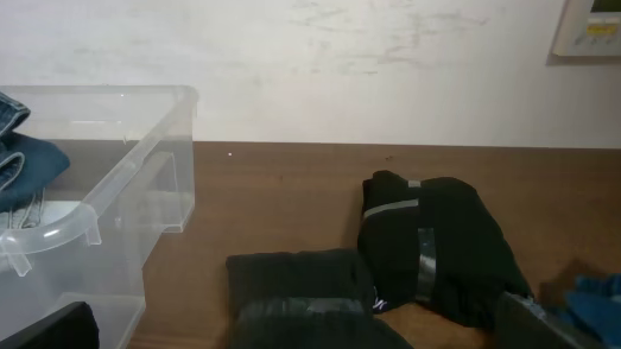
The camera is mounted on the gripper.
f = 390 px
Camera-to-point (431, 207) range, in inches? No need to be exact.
around 15 inches
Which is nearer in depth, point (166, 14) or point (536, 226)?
point (536, 226)
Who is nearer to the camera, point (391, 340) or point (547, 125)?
point (391, 340)
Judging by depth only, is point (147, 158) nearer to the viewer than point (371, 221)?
yes
